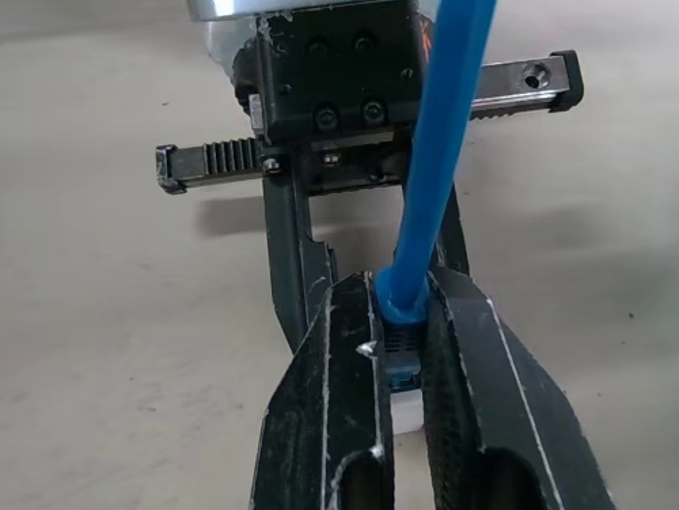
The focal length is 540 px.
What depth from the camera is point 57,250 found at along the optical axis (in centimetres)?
15.3

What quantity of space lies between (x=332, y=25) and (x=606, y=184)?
10.0cm

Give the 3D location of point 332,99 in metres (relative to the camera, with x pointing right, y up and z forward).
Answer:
(-0.001, 0.031, 0.106)

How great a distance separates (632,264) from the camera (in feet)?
0.47

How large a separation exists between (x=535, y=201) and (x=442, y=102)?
104 millimetres

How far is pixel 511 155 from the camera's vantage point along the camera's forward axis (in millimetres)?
162

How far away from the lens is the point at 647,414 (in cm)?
12.6

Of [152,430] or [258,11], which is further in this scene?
[152,430]

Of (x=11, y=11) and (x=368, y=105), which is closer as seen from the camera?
(x=368, y=105)

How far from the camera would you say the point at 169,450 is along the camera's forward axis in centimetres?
12.8

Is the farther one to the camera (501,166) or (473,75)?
(501,166)

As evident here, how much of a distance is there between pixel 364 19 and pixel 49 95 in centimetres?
13.0

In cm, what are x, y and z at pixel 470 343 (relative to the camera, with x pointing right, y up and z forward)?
(1.7, -1.2, 7.1)

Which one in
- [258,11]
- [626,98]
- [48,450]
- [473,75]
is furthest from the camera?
[626,98]

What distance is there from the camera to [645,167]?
0.521ft

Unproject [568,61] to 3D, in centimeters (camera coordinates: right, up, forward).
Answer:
(5.7, 4.8, 13.1)

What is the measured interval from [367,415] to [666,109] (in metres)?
0.16

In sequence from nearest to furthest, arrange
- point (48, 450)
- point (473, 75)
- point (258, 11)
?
point (473, 75) → point (258, 11) → point (48, 450)

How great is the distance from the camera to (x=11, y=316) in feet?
0.47

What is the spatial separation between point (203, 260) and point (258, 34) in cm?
6.8

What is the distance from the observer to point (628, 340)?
0.14 meters

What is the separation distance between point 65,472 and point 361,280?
9.1cm

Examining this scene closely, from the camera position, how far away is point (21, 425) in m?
0.13
